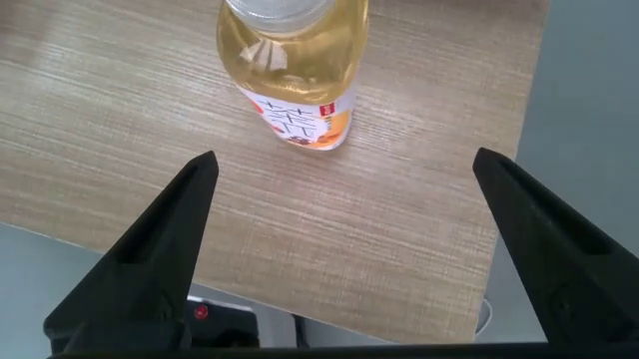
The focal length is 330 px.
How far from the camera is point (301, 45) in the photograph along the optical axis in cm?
12.6

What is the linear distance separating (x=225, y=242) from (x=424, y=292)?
0.494 ft

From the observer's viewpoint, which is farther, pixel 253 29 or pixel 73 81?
pixel 73 81

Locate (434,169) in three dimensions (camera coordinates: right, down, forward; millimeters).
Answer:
(89, -7, 246)

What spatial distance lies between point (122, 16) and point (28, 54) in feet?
0.280

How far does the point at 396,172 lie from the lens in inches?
9.67

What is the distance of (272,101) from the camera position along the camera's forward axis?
14.7cm

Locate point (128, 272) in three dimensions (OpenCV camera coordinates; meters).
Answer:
(-0.044, 0.022, 0.076)

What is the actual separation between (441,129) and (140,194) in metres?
0.238

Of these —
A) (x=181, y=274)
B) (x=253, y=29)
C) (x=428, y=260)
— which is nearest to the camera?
(x=181, y=274)

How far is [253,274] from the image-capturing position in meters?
0.240

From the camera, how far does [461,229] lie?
0.240 metres

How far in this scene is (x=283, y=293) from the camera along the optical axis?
0.778 ft

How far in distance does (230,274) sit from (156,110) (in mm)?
144

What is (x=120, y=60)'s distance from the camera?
27.0cm

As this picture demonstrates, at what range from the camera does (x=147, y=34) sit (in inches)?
10.73

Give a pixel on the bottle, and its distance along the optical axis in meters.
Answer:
[296, 69], 0.133 meters
